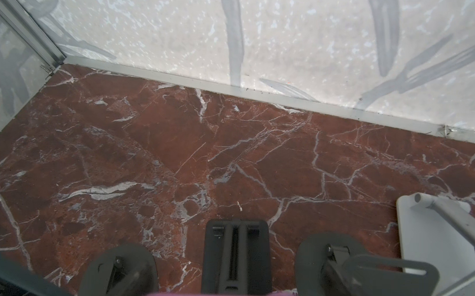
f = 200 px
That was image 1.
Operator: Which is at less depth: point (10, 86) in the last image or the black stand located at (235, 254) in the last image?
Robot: the black stand located at (235, 254) in the last image
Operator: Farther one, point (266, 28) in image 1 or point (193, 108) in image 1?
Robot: point (193, 108) in image 1
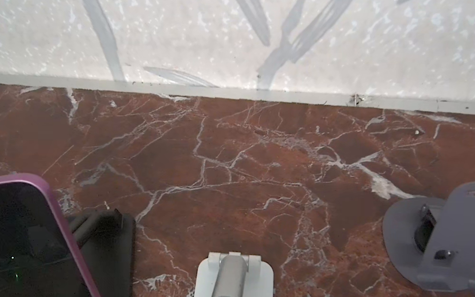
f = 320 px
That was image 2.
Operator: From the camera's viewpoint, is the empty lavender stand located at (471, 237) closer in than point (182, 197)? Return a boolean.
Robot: true
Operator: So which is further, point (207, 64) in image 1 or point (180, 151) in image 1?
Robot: point (207, 64) in image 1
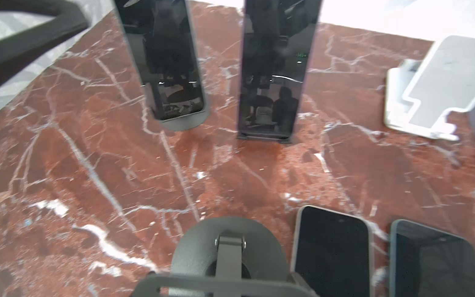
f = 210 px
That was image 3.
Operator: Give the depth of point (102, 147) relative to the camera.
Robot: ~282 mm
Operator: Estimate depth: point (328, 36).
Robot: ~402 mm
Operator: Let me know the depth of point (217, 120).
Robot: ~307 mm
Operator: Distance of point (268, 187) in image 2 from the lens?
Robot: ~328 mm
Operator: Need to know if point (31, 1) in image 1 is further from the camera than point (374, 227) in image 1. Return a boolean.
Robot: true
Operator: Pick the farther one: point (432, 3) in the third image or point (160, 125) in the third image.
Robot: point (432, 3) in the third image
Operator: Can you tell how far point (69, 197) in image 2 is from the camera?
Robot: ~335 mm
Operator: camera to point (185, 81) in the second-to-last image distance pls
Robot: ~453 mm
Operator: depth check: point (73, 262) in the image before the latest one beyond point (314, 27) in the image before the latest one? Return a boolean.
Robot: false
